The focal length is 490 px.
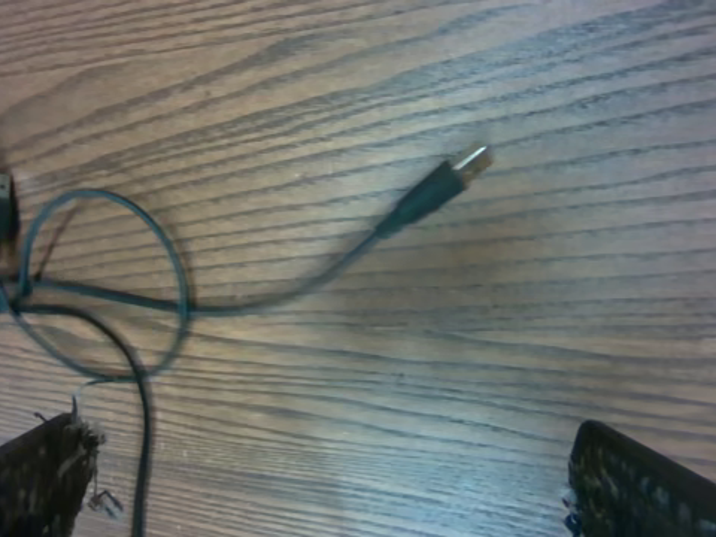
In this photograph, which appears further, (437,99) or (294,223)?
(294,223)

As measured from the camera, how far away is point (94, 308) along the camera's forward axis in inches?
9.33

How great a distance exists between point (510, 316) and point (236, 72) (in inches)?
5.89

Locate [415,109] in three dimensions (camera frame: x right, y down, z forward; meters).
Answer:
(0.022, -0.061, 0.185)

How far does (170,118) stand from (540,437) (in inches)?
8.06

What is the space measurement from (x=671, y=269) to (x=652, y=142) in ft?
0.146

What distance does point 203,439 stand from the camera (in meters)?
0.232

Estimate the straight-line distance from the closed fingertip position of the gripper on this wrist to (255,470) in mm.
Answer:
153

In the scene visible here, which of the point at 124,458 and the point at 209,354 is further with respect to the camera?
the point at 124,458

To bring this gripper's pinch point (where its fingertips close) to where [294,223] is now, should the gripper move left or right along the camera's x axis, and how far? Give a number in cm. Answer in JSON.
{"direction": "left", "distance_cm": 2.3}

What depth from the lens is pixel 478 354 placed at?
0.193 metres

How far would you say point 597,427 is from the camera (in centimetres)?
9.0

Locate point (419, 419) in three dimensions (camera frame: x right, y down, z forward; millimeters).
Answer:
(26, 63, 203)

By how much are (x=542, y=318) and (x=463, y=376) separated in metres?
0.038

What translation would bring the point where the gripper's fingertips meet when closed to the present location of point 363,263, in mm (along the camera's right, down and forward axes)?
(6, -36, 104)

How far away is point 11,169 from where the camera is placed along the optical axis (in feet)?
0.781

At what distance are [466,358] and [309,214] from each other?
0.086 m

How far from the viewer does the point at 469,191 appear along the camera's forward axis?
18.5cm

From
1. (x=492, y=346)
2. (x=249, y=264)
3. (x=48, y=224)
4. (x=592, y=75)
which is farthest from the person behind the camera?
(x=48, y=224)

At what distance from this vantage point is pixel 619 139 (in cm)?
17.0

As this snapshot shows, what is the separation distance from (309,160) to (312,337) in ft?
0.247

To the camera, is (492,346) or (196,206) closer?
(492,346)

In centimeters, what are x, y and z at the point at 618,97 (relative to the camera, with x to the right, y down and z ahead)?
(8.9, -5.9, 16.8)

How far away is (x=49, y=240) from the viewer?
0.238 m

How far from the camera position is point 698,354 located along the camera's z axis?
0.570 feet

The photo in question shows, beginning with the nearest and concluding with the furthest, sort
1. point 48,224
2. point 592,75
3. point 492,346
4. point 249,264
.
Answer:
1. point 592,75
2. point 492,346
3. point 249,264
4. point 48,224

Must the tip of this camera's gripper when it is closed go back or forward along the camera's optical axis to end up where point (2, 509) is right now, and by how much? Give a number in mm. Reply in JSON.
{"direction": "back", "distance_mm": 29}
